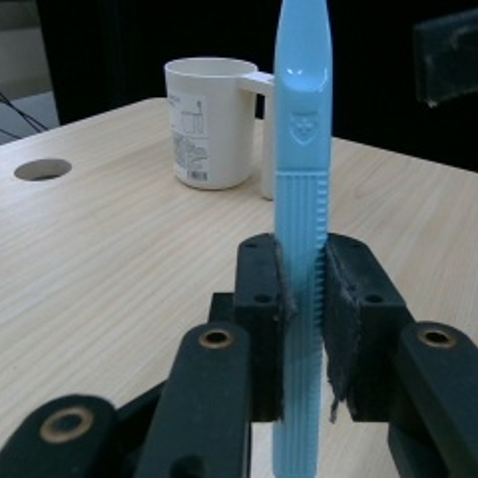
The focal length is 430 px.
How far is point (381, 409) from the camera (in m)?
0.08
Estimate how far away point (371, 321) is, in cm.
7.0
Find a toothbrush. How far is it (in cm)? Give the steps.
Location: (301, 180)
Edges: (275, 238), (327, 238)
Span in the image = 327 − 275 = 52 px
Real span ≈ 1.0 cm
Depth = focal length × real span ÷ span in the image = 430 × 1.0 ÷ 52 = 8.3 cm
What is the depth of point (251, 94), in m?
0.35
